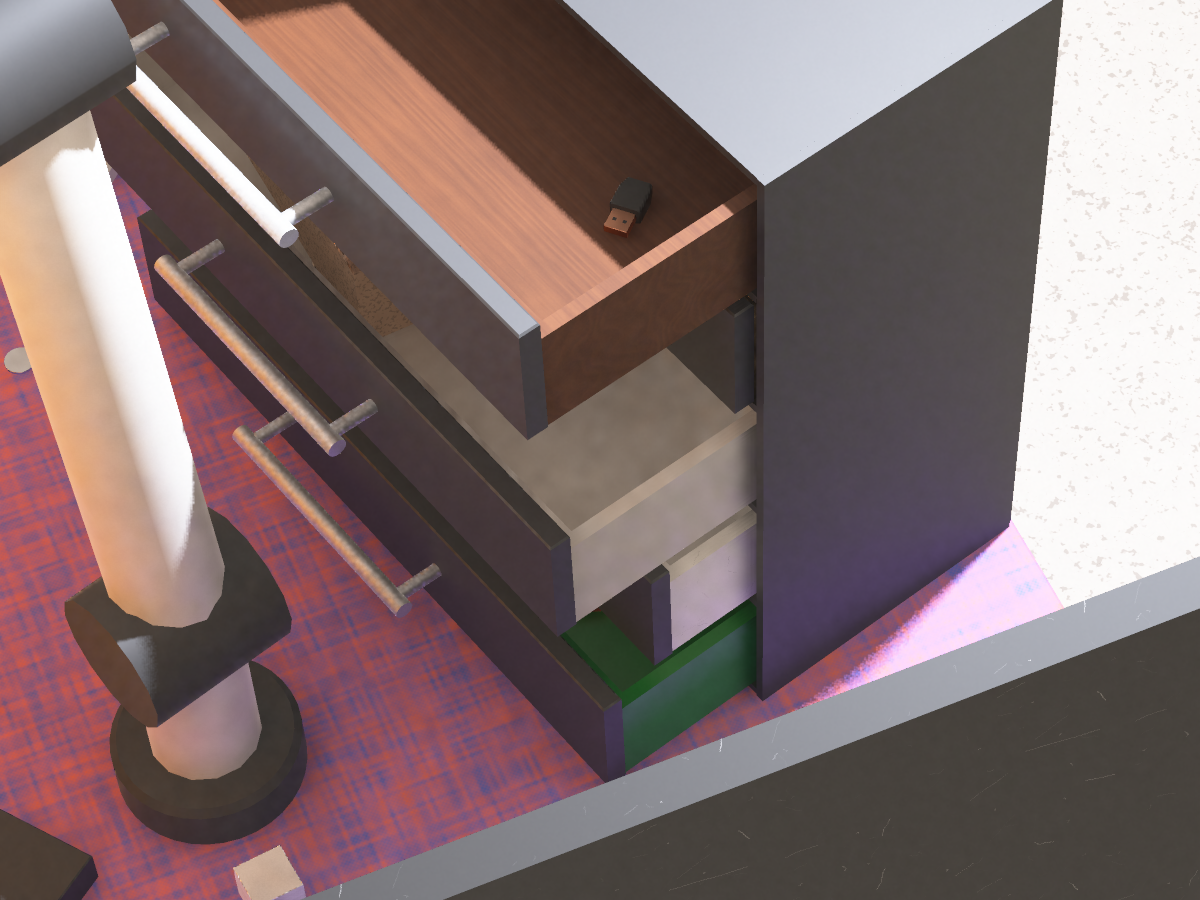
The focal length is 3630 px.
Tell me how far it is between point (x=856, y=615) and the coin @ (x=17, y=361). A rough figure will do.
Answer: ~53 centimeters
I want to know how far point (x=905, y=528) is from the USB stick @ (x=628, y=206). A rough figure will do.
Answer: ~33 centimeters
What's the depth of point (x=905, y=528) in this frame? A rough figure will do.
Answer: ~197 centimeters
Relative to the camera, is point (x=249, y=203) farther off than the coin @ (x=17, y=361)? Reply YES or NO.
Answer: NO
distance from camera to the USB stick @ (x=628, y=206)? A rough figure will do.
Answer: ~173 centimeters
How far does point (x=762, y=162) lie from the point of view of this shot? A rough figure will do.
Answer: ~164 centimeters
